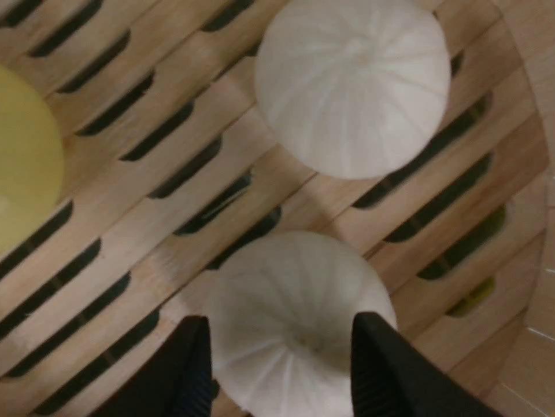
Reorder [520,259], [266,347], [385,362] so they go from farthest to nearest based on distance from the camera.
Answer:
[520,259] → [266,347] → [385,362]

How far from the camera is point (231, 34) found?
154mm

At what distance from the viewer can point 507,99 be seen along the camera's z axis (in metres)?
0.160

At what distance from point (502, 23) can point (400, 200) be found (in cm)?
6.1

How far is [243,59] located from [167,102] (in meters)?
0.025

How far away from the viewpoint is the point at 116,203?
0.154 metres

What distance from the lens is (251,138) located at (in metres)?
0.156

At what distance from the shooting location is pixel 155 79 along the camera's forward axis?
154 millimetres

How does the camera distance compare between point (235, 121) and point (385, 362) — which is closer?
point (385, 362)

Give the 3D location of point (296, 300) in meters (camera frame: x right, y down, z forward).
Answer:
(0.005, 0.023, 0.133)

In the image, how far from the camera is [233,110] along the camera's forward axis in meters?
0.155

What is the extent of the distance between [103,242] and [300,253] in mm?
60

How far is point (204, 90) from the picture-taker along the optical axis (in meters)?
0.154

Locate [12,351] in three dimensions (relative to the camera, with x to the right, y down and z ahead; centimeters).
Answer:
(-7.9, 4.3, 15.4)

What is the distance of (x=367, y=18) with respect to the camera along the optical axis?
0.458ft

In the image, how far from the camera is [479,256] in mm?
157

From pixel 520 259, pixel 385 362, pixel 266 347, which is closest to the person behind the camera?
pixel 385 362

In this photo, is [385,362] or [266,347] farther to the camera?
[266,347]

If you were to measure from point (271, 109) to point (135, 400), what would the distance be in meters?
0.092

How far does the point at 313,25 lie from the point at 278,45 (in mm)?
11

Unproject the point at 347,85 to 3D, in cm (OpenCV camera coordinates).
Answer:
(1.8, -3.3, 14.1)

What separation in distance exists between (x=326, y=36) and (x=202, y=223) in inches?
2.49

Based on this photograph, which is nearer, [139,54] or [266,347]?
[266,347]
